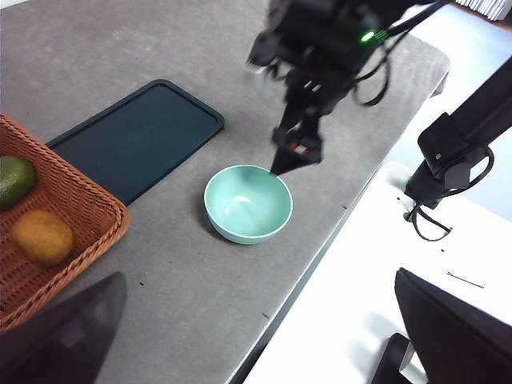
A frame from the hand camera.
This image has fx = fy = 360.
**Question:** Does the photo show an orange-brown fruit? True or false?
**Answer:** true

